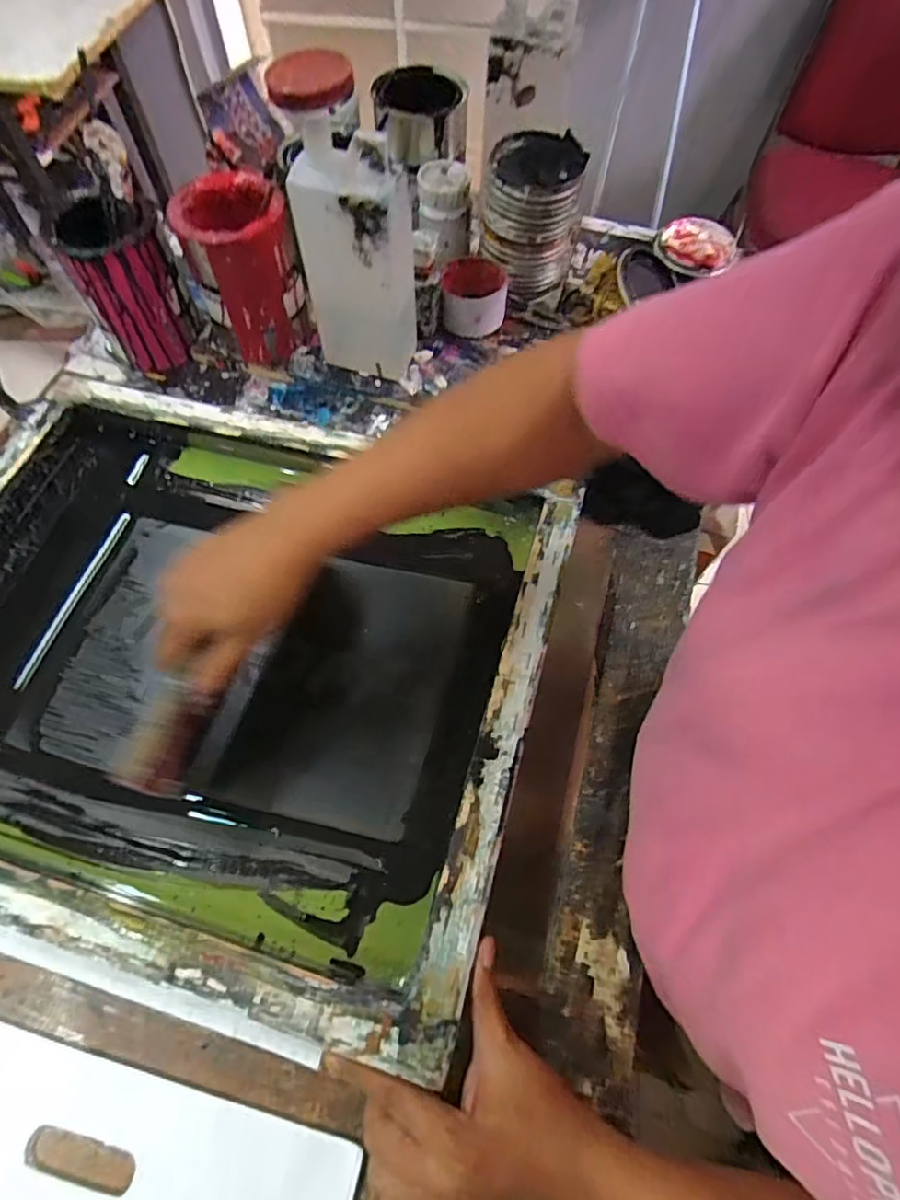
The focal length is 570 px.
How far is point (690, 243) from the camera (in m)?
0.74
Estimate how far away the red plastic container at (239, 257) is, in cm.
60.5
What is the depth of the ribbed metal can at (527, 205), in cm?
65.2
